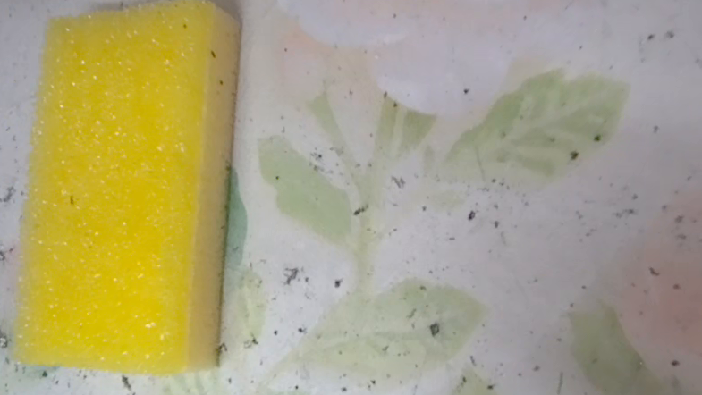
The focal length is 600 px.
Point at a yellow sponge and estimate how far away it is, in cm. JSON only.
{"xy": [138, 71], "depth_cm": 20.0}
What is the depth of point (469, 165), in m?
0.182
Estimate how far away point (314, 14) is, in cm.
20.4
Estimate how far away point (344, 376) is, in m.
0.189
